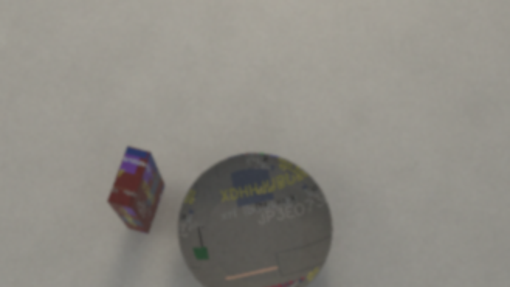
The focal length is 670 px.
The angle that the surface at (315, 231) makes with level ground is 42°.
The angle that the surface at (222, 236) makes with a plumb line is 90°.
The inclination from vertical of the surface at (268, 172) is 46°.
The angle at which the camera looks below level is 70°.
